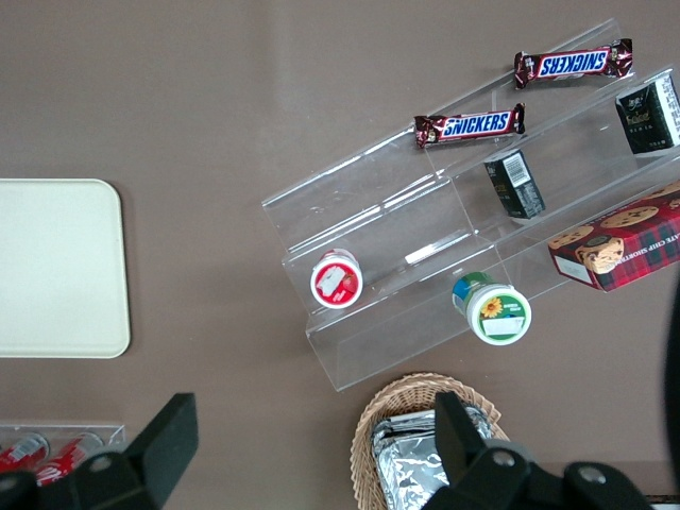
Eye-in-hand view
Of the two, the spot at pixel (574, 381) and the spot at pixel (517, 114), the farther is the spot at pixel (574, 381).
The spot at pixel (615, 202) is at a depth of 55.3 centimeters.
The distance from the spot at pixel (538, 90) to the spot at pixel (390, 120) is 18.9 centimeters.
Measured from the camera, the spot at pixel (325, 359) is 56.1 centimeters away.
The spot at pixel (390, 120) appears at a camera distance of 54.7 centimeters.
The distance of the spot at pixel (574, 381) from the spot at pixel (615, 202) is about 25.6 centimeters.
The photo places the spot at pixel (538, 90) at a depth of 53.8 centimeters.
